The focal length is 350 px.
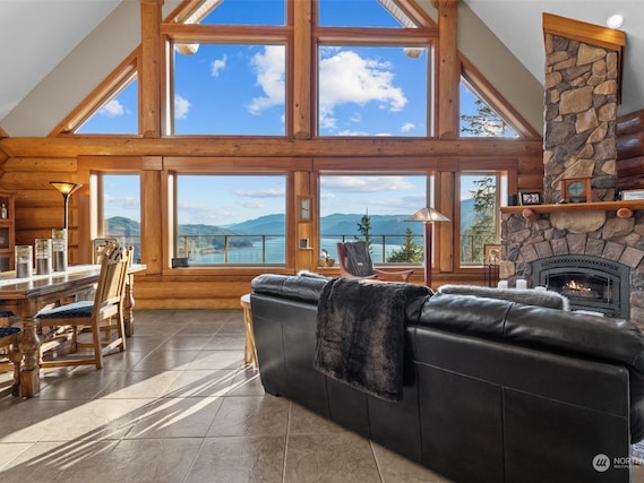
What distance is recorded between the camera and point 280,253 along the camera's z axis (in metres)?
5.75

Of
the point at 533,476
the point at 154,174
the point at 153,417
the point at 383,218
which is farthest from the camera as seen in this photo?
the point at 383,218

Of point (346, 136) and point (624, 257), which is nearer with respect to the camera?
point (624, 257)

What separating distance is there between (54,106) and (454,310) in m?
6.23

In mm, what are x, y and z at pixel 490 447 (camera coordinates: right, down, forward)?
(673, 825, 1424)

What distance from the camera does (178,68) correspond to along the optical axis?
18.1 ft

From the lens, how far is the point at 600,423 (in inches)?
45.8

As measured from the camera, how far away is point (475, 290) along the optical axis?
1.78 meters

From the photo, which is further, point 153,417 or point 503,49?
point 503,49

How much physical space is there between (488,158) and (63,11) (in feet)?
20.7

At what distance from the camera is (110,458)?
1.83 m

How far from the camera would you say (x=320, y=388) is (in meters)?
2.13

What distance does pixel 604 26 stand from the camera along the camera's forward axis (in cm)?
425

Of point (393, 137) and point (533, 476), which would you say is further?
point (393, 137)

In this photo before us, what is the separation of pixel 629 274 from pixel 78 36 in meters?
8.03

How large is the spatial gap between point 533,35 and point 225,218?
5.36 meters

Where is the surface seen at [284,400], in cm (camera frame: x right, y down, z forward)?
(-26, 111, 245)

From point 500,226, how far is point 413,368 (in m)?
4.34

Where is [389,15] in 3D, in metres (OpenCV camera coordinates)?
(1.09, -3.64, 5.69)

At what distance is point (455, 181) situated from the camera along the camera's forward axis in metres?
5.48

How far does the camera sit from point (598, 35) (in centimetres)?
430

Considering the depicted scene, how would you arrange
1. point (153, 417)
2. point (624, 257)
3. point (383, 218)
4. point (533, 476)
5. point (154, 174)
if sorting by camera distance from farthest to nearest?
point (383, 218)
point (154, 174)
point (624, 257)
point (153, 417)
point (533, 476)

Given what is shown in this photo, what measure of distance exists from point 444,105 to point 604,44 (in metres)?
1.93
